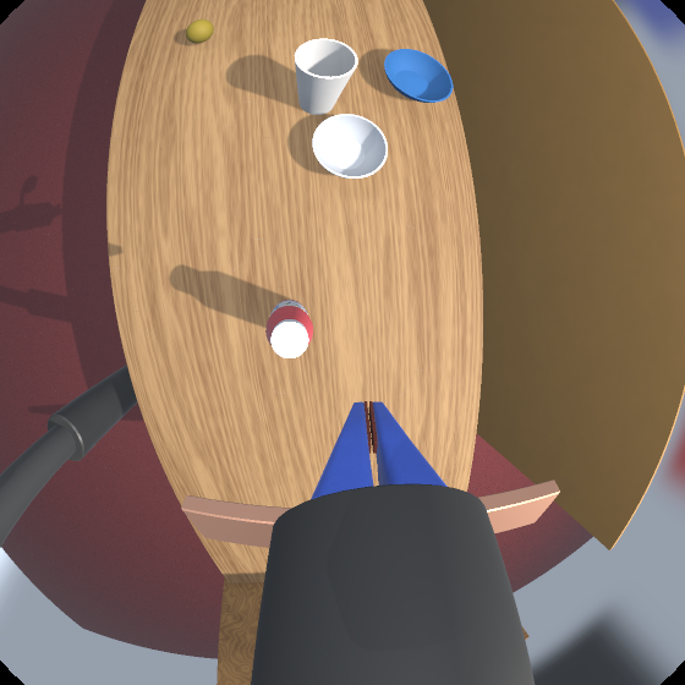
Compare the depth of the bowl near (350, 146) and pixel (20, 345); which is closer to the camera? The bowl near (350, 146), it seems.
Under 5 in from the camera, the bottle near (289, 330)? No.
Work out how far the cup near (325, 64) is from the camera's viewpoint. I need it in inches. It's 9.3 in away.
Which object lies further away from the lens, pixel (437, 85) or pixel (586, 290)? Pixel (586, 290) lies farther out.
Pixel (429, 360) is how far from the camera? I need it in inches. Around 16.0 in.
